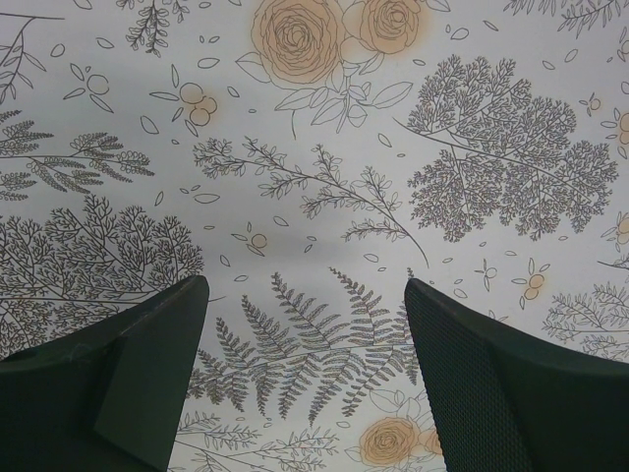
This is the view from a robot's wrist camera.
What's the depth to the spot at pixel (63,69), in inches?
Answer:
5.9 in
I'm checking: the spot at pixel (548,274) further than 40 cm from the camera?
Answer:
No
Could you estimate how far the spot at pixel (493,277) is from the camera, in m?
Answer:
0.217 m
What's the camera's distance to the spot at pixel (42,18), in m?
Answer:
0.145 m
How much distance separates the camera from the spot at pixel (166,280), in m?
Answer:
0.186 m
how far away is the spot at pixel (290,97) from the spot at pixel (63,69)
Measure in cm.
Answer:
9.1 cm
